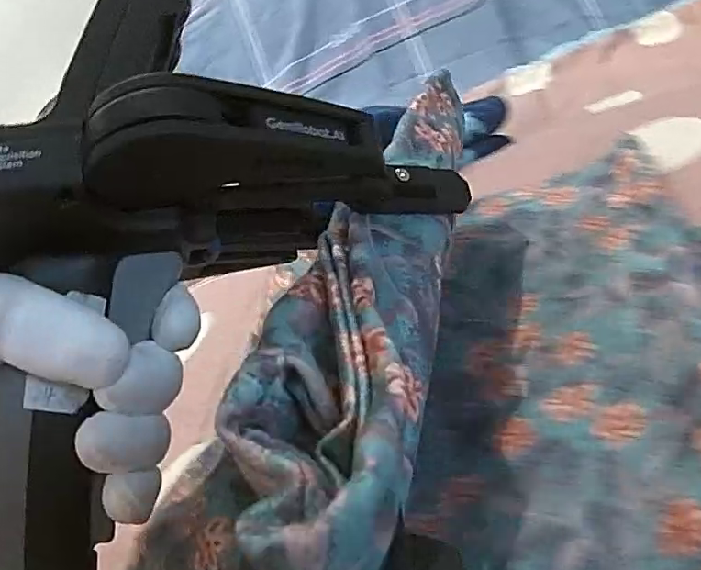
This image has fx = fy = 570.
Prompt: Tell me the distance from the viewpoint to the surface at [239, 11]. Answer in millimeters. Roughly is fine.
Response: 1074

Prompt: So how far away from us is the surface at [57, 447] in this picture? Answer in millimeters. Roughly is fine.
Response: 133

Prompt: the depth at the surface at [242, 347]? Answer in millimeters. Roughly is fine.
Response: 397

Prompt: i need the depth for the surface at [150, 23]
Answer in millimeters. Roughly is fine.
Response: 158

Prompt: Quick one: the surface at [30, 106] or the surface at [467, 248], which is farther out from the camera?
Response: surface at [30, 106]

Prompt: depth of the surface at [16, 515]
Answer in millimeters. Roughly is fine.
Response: 122

